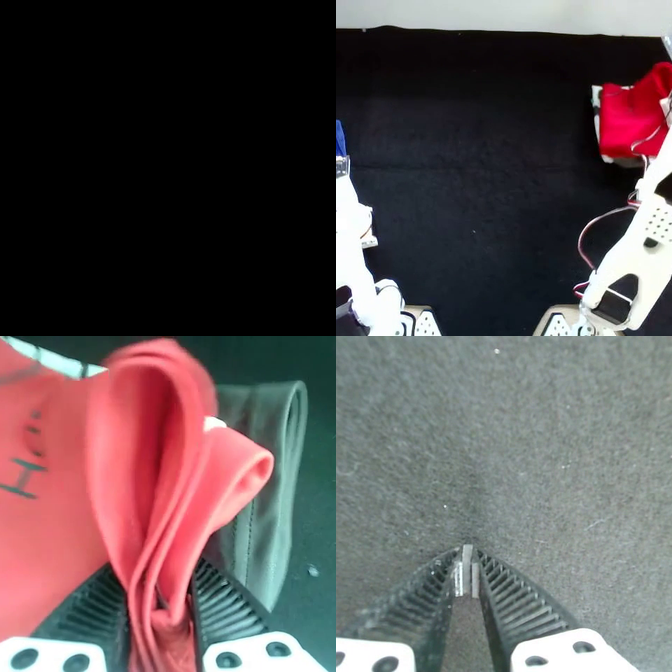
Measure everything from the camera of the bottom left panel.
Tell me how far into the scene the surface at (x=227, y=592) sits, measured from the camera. roughly 0.098 meters
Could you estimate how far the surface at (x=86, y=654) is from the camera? roughly 0.074 meters
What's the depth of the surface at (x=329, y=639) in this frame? roughly 0.263 meters
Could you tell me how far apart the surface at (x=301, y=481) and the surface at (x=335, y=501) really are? roughly 0.039 meters
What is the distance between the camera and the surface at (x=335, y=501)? roughly 0.264 meters
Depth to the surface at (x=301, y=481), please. roughly 0.252 meters
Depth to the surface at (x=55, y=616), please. roughly 0.090 meters
